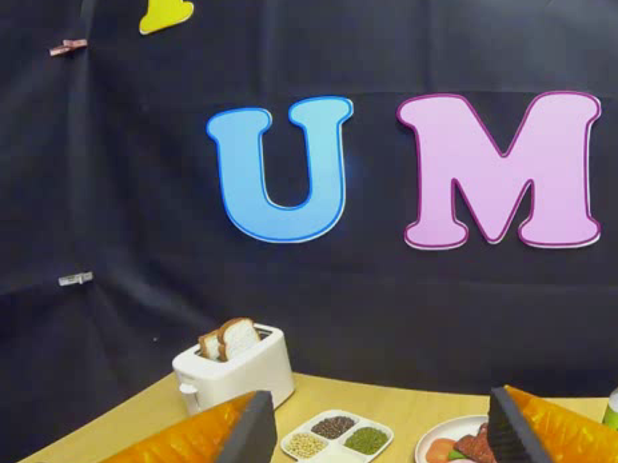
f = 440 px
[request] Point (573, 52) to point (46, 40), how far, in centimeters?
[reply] 125.9 cm.
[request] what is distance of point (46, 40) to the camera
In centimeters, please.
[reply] 93.8 cm.
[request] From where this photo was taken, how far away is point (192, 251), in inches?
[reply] 38.6 in.
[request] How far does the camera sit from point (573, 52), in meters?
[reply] 0.566 m.
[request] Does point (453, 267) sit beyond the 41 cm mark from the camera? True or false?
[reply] True.
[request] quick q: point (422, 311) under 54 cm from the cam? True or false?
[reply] False.
